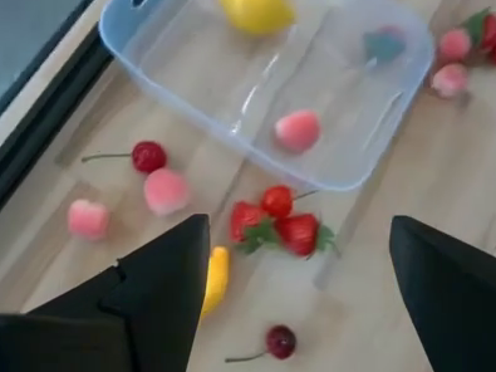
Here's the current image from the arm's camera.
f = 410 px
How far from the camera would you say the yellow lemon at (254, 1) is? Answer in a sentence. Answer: The yellow lemon at (254, 1) is at a depth of 0.309 metres.
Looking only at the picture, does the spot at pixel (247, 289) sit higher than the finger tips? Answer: No.
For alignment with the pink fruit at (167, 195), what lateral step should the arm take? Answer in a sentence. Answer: For the fingers to line up with the pink fruit at (167, 195), the hand should shift 0.080 metres to the left.
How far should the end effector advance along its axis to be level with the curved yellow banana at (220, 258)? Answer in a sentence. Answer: The fingertips would come level with the curved yellow banana at (220, 258) after a forward move of 0.157 metres.
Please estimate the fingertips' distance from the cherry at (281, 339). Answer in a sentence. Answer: Distance from the claw tips to the cherry at (281, 339) is estimated at 0.210 metres.
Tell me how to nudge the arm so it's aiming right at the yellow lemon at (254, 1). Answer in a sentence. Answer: You point straight at the yellow lemon at (254, 1) after moving 0.019 metres to the left and 0.065 metres up.
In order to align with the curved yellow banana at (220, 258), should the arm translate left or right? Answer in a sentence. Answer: The curved yellow banana at (220, 258) lies to the gripper's left.
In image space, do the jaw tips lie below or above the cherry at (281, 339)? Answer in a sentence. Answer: The jaw tips appear above the cherry at (281, 339) in the photo.
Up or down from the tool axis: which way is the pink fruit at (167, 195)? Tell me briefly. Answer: Move the gripper down.
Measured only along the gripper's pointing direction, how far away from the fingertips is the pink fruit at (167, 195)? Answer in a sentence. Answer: The pink fruit at (167, 195) lies ahead of the gripper tips, along the gripper axis, by 0.167 metres.
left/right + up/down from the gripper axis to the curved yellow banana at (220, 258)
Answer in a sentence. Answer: Move the gripper 0.043 metres to the left and 0.111 metres down.
